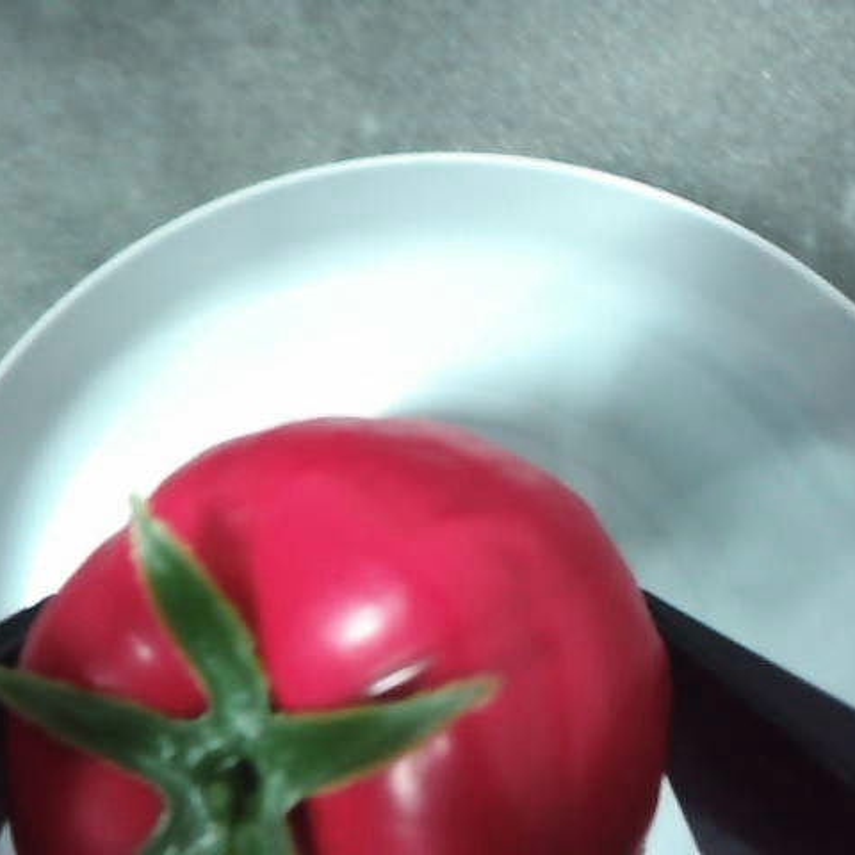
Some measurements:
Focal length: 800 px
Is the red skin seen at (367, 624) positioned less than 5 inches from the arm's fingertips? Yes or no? Yes
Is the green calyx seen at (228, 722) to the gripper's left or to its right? left
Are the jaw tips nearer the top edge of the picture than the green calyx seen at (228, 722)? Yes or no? Yes
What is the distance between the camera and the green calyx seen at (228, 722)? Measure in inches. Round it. 3
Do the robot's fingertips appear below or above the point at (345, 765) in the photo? Above
